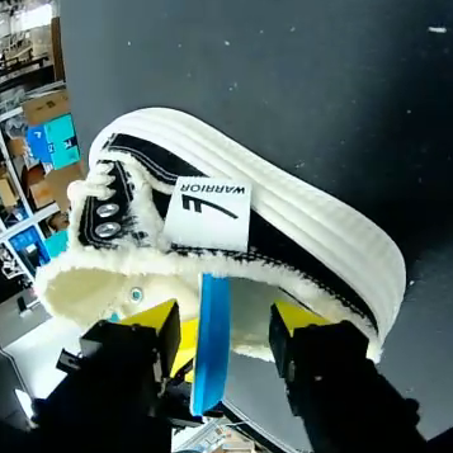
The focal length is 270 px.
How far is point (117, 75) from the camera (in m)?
0.227
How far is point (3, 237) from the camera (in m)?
2.344
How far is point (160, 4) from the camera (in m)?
0.142
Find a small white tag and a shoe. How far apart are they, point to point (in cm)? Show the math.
Small white tag: at (210, 208), depth ≈ 11.2 cm
Shoe: at (317, 253), depth ≈ 9.9 cm
Offset in the image plane ≈ 4.6 cm
Depth offset = 11.2 − 9.9 = 1.3 cm
Total distance = √(offset in the image plane² + depth offset²) = √(4.6² + 1.3²) = 4.8 cm
